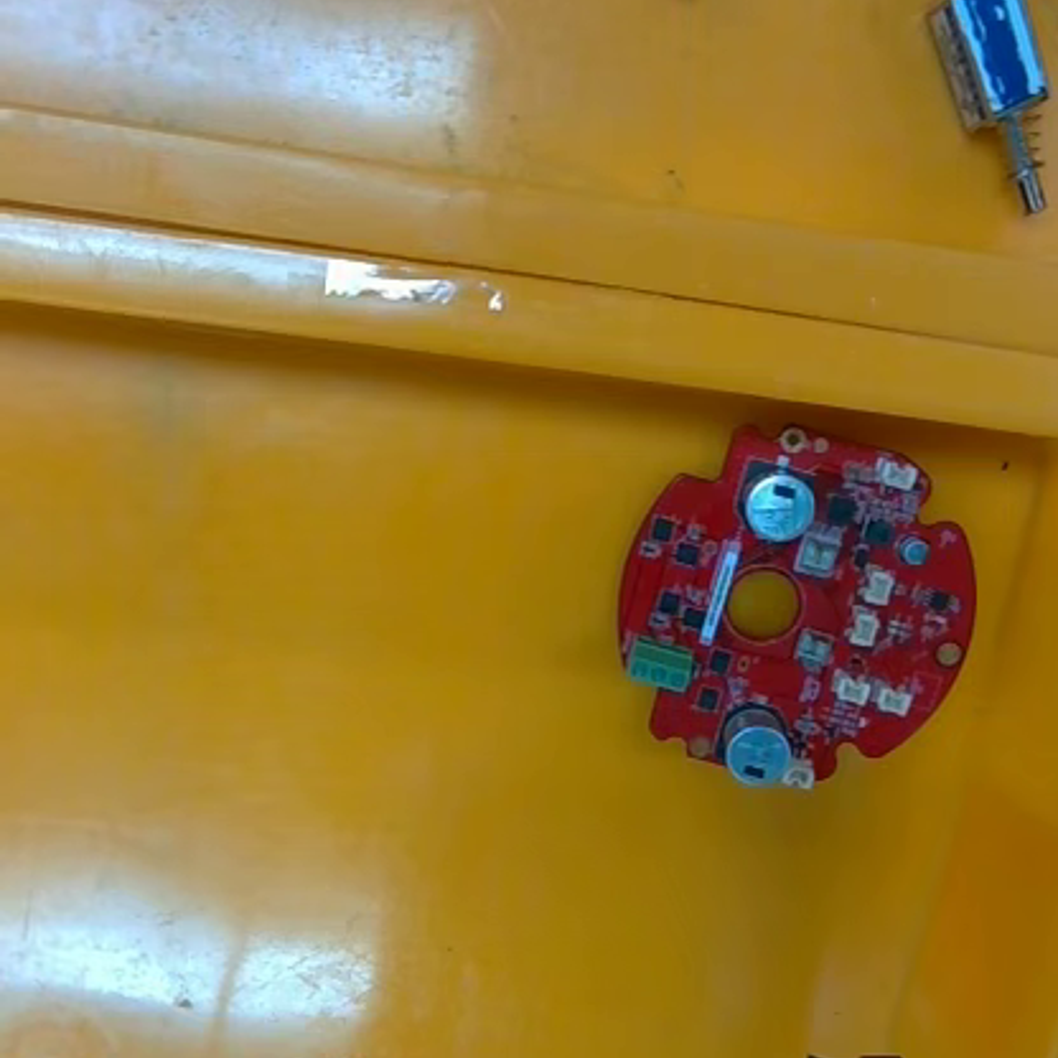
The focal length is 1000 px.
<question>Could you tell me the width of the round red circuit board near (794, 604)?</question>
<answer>Just about 9.1 cm.</answer>
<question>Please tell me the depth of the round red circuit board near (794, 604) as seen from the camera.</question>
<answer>It's roughly 26.3 cm from the lens.</answer>
